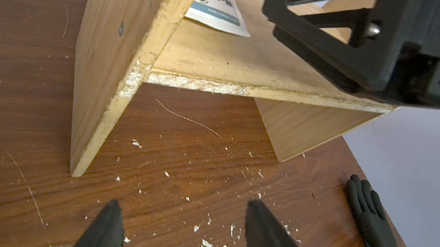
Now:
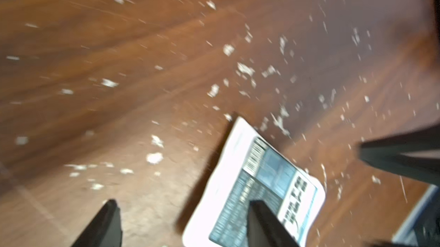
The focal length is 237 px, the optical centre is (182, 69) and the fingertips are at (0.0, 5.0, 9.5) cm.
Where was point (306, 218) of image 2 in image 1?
out of view
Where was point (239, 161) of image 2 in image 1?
out of view
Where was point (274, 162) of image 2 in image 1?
out of view
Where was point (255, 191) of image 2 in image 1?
out of view
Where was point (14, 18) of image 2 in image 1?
[92, 197]
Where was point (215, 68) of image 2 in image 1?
[187, 240]
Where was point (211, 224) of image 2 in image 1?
out of view
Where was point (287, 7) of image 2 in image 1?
[234, 204]
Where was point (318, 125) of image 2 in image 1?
out of view
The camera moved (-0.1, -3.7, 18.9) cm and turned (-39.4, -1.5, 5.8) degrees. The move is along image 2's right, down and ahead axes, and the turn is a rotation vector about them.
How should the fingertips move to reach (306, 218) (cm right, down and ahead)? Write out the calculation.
Same point in image 1: out of view, so can't triangulate
Depth by eye ~ 21.2 cm
Right of the camera ~ 11.1 cm
Down from the camera ~ 12.4 cm
From the fingertips = (right, down, depth) - fingertips = (11.1, 12.4, 21.2) - (0.0, 5.0, 9.5) = (11.1, 7.4, 11.7) cm
Would the fingertips close on that exact spot? no
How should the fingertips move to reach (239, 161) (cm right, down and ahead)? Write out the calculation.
Same point in image 1: out of view, so can't triangulate
Depth by eye ~ 18.6 cm
Right of the camera ~ 4.5 cm
Down from the camera ~ 6.7 cm
From the fingertips = (right, down, depth) - fingertips = (4.5, 6.7, 18.6) - (0.0, 5.0, 9.5) = (4.5, 1.7, 9.1) cm
Would the fingertips close on that exact spot? no
